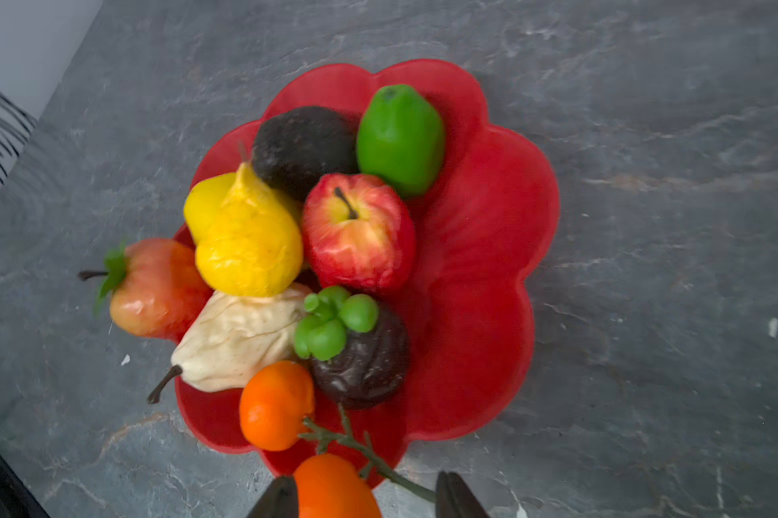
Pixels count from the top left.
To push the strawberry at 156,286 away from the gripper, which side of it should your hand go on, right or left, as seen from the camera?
right

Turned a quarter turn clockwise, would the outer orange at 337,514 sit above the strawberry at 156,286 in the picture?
no

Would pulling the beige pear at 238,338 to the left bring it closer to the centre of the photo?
no

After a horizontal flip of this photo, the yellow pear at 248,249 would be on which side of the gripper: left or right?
right

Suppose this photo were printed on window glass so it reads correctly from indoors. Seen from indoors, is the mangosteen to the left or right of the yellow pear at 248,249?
right

